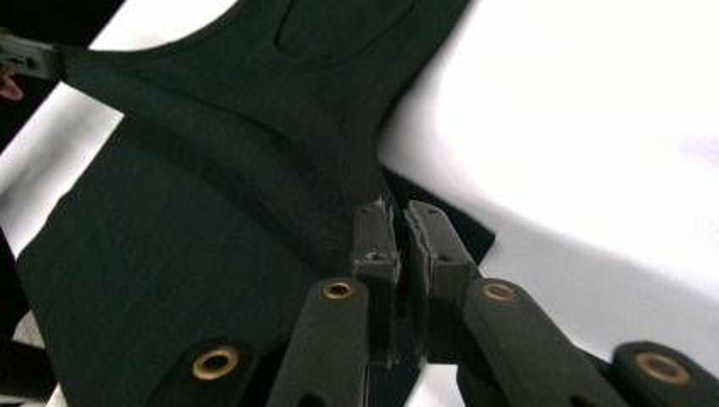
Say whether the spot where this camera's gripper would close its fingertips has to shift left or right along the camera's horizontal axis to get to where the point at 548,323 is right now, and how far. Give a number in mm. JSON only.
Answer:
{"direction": "right", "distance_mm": 22}

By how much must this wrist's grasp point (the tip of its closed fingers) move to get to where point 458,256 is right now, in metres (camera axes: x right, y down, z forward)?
(0.012, 0.005, -0.035)

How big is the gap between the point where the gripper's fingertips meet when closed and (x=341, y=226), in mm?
69

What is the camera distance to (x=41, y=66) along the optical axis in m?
0.297

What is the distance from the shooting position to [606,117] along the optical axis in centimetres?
15.2

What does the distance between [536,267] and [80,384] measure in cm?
27.4

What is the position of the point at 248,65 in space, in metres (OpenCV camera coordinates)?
(-0.082, -0.103, 0.273)

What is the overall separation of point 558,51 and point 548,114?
0.035 m

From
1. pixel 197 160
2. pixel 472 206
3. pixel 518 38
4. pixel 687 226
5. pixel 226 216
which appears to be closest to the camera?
pixel 687 226

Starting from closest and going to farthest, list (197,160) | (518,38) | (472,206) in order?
(472,206)
(518,38)
(197,160)

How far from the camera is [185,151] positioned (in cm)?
27.5

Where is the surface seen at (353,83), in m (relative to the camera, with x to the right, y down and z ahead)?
(-0.003, -0.071, 0.219)

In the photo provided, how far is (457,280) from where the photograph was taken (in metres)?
0.075

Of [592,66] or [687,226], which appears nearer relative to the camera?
[687,226]

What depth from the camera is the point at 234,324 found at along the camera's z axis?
7.55 inches

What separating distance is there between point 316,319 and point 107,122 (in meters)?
0.405

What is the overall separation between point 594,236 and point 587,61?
0.083m

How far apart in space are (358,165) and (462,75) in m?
0.072

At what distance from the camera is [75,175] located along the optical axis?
0.353 m

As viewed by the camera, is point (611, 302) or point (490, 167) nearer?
point (611, 302)

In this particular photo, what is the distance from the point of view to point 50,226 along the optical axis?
33.0cm

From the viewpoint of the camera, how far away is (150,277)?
241 millimetres

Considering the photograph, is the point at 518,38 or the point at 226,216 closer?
the point at 518,38

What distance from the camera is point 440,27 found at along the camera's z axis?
0.210 m

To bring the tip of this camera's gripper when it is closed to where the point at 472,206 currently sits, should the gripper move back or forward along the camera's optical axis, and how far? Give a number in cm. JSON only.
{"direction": "forward", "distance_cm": 5.0}

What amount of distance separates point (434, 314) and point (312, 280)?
11.2 centimetres

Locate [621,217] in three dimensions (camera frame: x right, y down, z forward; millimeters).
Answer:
(97, 5, 135)
